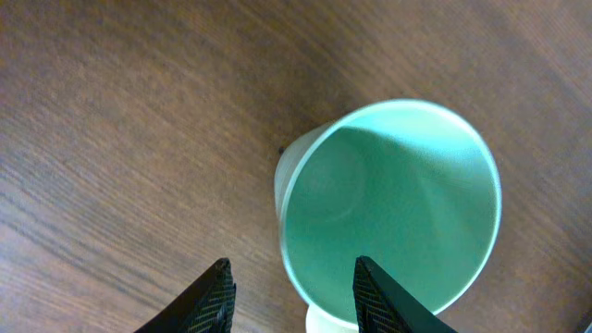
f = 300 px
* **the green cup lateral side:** right
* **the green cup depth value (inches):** 6.3
